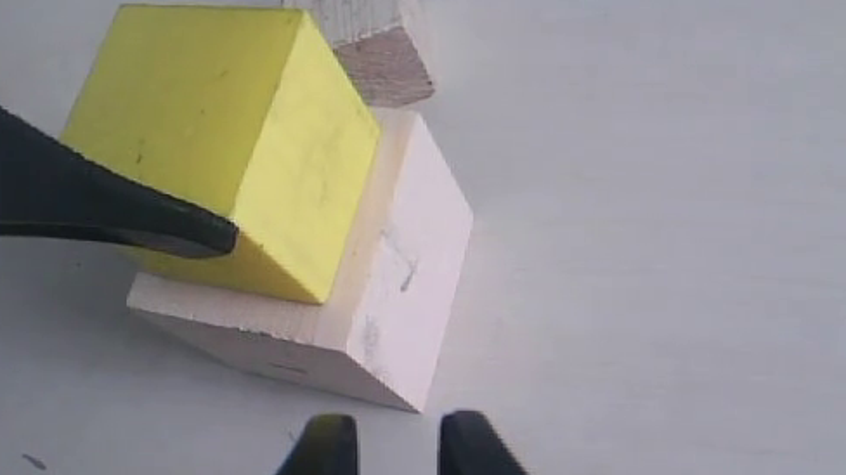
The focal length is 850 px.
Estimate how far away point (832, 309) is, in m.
0.280
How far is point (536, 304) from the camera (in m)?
0.315
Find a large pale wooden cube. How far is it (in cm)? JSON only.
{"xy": [364, 345], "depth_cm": 25.7}
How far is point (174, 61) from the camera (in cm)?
22.6
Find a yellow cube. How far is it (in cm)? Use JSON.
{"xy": [226, 108], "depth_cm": 21.3}
